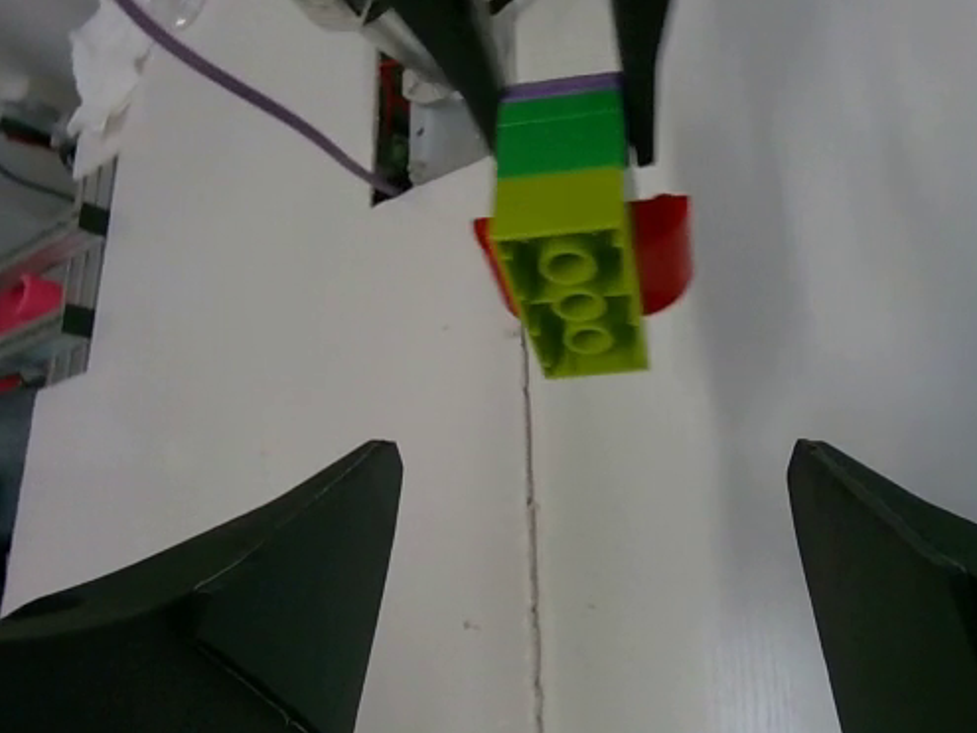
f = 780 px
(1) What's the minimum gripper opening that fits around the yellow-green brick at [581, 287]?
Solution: 33 mm.
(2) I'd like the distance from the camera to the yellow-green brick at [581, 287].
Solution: 197 mm.
